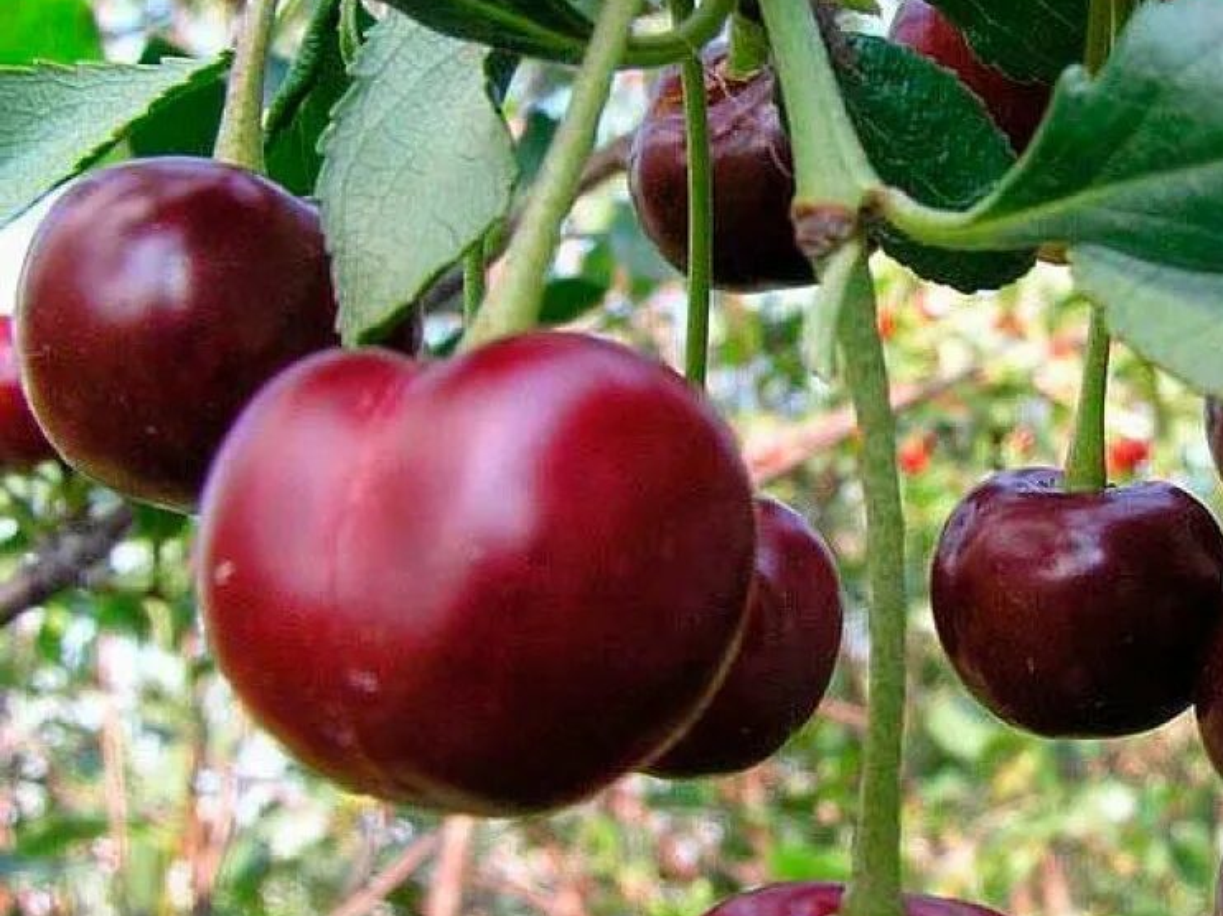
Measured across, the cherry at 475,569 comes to 21 mm.
